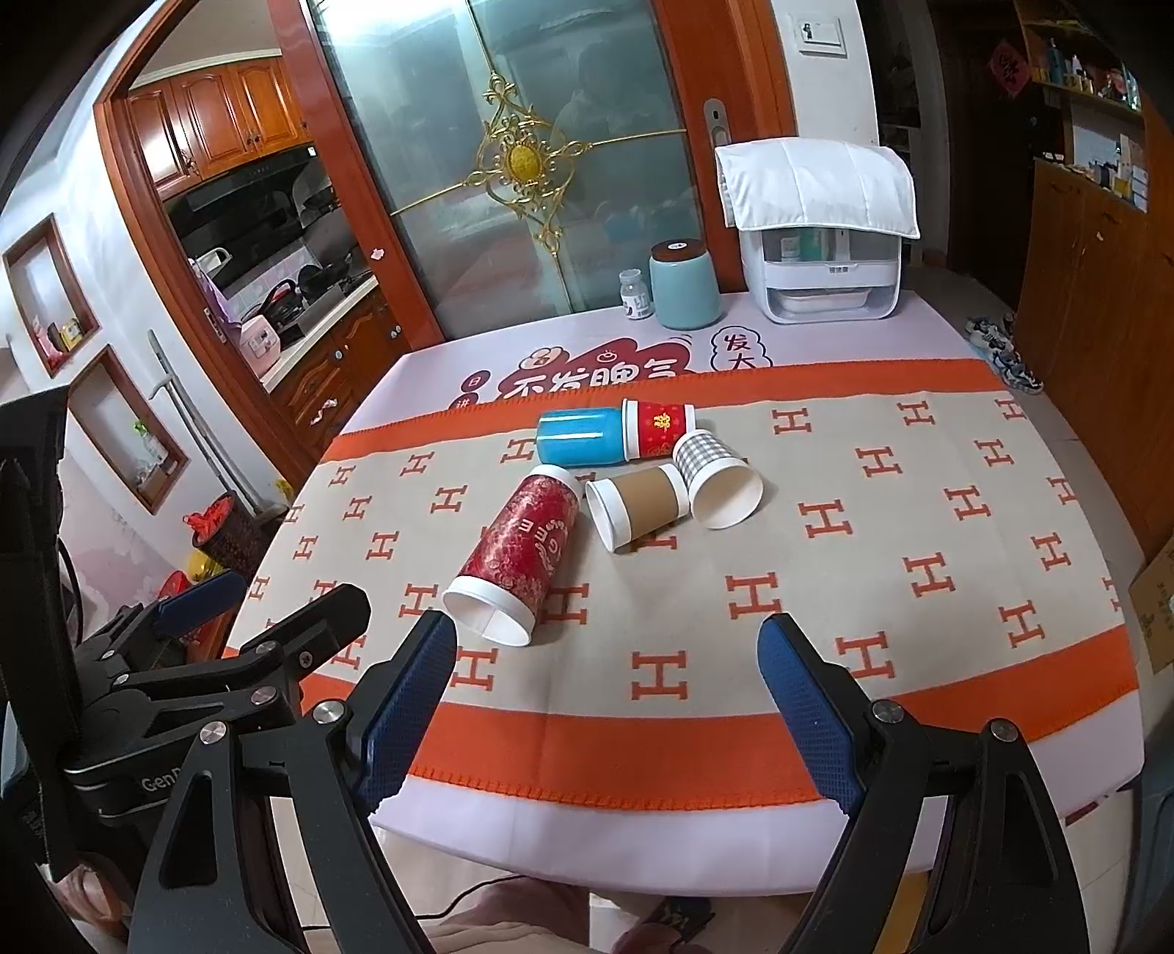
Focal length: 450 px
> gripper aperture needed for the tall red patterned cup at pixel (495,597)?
73 mm.
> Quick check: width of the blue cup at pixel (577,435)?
66 mm.
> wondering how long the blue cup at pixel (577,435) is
101 mm.
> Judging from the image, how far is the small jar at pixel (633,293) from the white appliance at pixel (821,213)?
360 mm.
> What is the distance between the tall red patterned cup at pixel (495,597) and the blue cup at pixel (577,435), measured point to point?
218 mm.
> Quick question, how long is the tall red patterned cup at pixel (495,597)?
183 mm.
